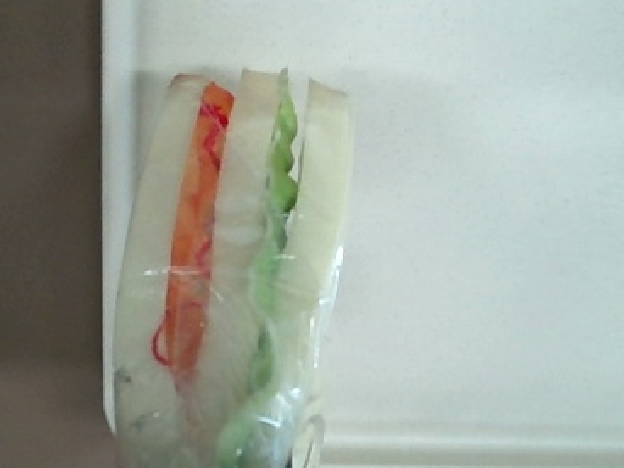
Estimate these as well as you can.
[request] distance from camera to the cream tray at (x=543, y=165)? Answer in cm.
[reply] Around 25.6 cm
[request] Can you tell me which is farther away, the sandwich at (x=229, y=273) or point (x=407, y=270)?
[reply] Point (x=407, y=270)
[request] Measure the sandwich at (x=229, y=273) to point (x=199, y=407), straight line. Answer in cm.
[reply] Around 2.7 cm
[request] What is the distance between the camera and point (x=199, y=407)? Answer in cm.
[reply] Around 11.6 cm
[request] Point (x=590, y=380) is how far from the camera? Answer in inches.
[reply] Around 11.9 in
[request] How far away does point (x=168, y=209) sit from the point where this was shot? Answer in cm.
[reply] Around 13.6 cm
